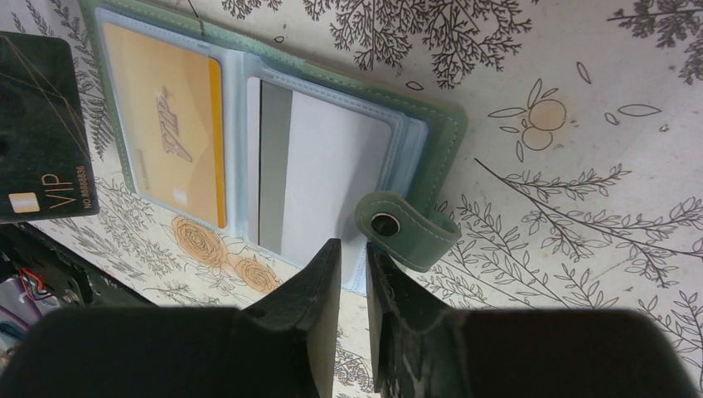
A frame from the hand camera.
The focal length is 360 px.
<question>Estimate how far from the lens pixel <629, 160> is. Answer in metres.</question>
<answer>Estimated at 0.104 metres.</answer>
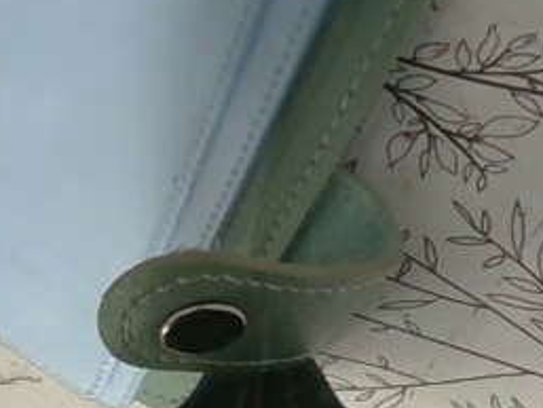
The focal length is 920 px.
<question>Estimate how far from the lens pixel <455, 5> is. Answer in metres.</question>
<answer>Estimated at 0.110 metres.</answer>
